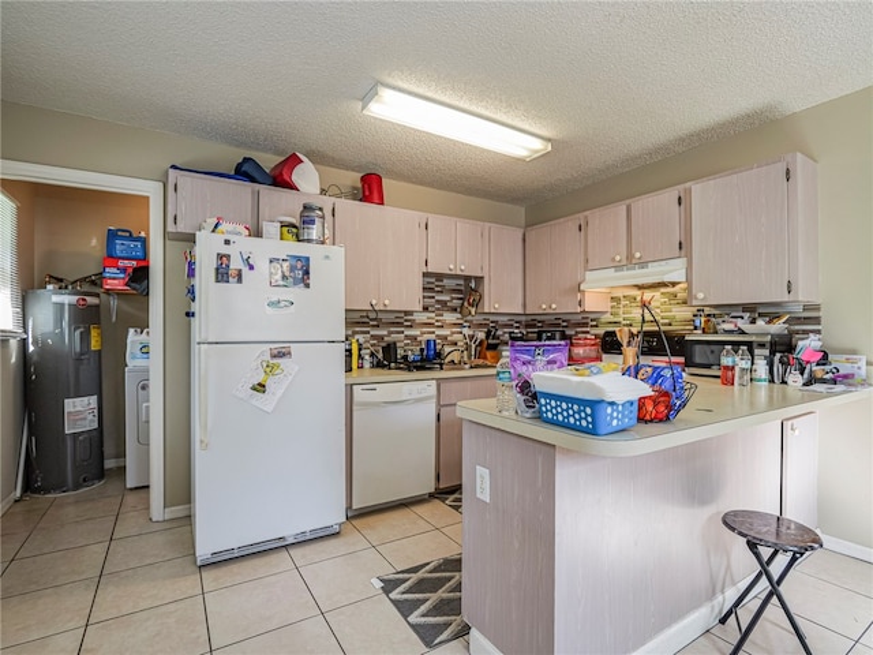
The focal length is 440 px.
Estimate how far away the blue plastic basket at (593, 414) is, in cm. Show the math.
Opposite edges: (539, 411), (637, 419)
Actual span ≈ 27.2 cm
Span in the image = √((637 − 539)² + (419 − 411)²) = 98 px
Distance from the camera = focal length × actual span ÷ span in the image = 440 × 27.2 ÷ 98 = 122.1 cm
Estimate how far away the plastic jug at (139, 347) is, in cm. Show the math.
Opposite edges: (137, 327), (137, 366)
Actual span ≈ 31.2 cm
Span in the image = 366 − 327 = 39 px
Distance from the camera = focal length × actual span ÷ span in the image = 440 × 31.2 ÷ 39 = 352.0 cm
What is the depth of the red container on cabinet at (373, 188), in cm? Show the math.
Opposite edges: (372, 172), (372, 204)
Actual span ≈ 23.9 cm
Span in the image = 204 − 172 = 32 px
Distance from the camera = focal length × actual span ÷ span in the image = 440 × 23.9 ÷ 32 = 328.6 cm
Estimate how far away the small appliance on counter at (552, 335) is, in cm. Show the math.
Opposite edges: (536, 335), (567, 334)
Actual span ≈ 27.9 cm
Span in the image = √((567 − 536)² + (335 − 334)²) = 31 px
Distance from the camera = focal length × actual span ÷ span in the image = 440 × 27.9 ÷ 31 = 396.0 cm
